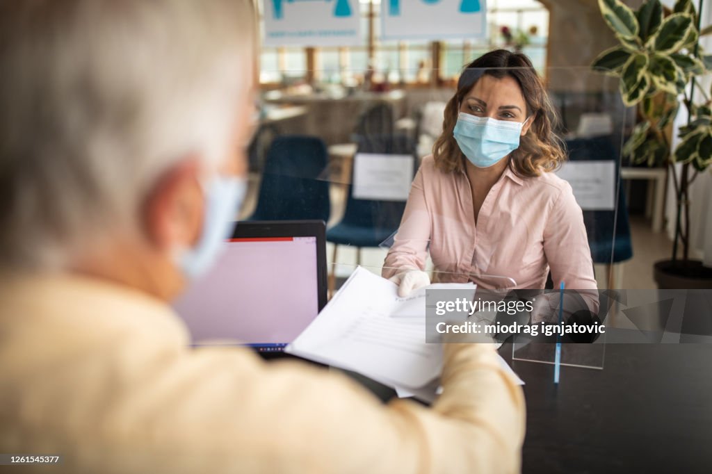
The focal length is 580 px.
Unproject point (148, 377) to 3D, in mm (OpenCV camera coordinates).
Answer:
(-138, 93, 390)

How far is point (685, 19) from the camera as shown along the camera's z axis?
7.89ft

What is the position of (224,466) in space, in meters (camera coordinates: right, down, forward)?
(-0.09, 0.15, 0.39)

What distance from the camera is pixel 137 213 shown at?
15.6 inches

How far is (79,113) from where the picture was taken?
0.37m

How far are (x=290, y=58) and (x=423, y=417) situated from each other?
30.2 ft

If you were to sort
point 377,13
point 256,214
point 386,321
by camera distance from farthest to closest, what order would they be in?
point 377,13, point 256,214, point 386,321

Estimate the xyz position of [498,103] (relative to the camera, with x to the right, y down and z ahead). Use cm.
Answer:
(30, -29, 125)

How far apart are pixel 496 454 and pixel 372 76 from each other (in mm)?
2234

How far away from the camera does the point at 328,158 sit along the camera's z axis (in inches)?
104

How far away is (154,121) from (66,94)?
2.1 inches

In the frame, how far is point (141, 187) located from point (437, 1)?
3.20 meters

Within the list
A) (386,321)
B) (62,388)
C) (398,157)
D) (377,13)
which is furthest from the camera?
(377,13)

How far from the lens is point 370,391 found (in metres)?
0.96

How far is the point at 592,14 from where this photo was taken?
4109mm

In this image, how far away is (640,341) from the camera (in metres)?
1.21

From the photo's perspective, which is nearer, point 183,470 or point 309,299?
point 183,470

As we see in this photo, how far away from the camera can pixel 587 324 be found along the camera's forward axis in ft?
3.73

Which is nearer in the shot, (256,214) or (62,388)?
(62,388)

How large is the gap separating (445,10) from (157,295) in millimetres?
3182

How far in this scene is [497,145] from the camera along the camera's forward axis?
3.99 ft

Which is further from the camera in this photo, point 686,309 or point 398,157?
point 398,157

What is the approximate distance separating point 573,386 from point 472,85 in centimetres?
67
